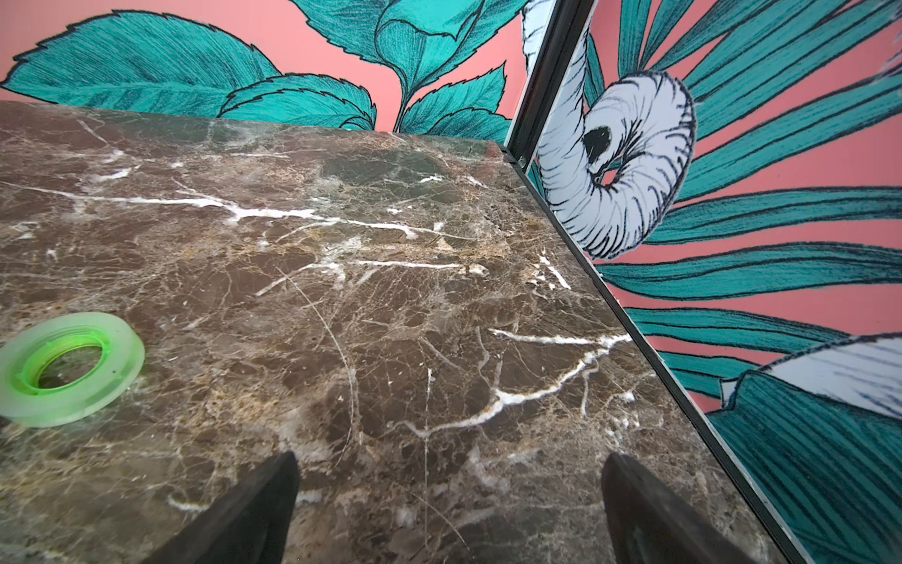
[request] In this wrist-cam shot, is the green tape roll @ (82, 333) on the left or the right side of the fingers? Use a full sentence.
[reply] The lateral correction needed for the green tape roll @ (82, 333) is to the left.
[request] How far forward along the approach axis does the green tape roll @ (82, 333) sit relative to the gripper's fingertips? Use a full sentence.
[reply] Along the gripper's pointing direction, the green tape roll @ (82, 333) lies ahead of the fingertips by 2.8 inches.
